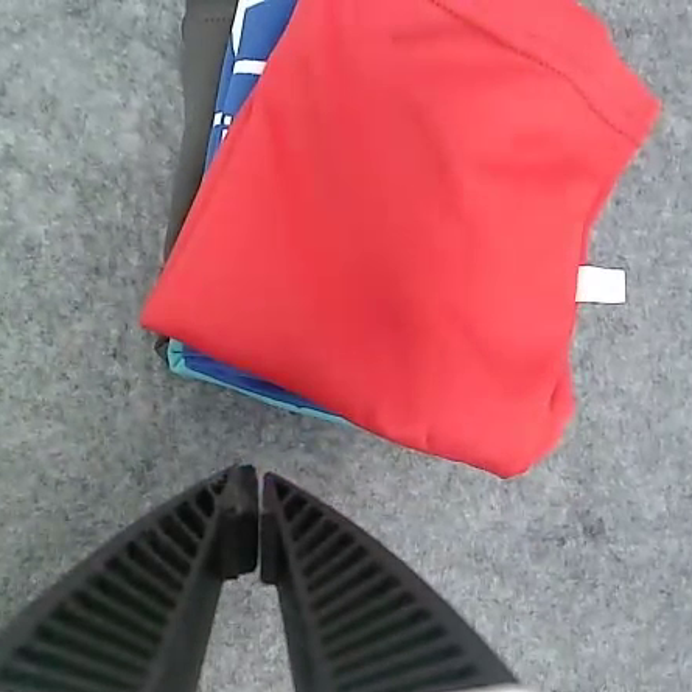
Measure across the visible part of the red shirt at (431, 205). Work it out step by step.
Physical size ≈ 14.4 cm
Edges: (210, 137), (586, 253)
Size in pixels = √((586 - 210)² + (253 - 137)²) = 393 px
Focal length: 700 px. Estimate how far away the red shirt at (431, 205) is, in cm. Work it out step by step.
Depth = focal length · physical size / size in pixels = 700 · 14.4 / 393 = 25.6 cm
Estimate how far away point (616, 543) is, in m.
0.349
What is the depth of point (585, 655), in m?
0.339
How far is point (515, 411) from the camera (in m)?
0.240
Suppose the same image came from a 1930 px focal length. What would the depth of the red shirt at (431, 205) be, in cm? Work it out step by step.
Depth = focal length · physical size / size in pixels = 1930 · 14.4 / 393 = 70.7 cm
